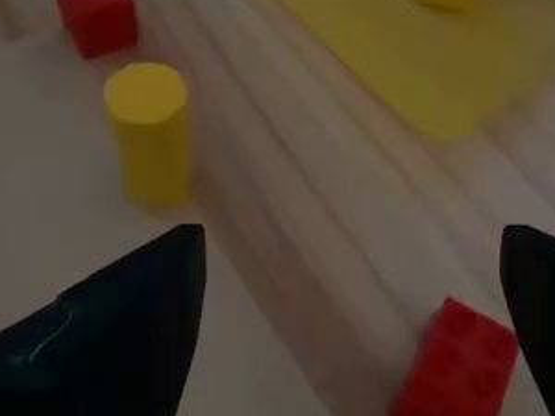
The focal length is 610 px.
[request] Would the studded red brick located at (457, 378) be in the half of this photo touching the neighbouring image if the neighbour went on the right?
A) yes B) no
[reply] A
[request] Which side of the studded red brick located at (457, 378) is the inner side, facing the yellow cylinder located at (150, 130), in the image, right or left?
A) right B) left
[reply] B
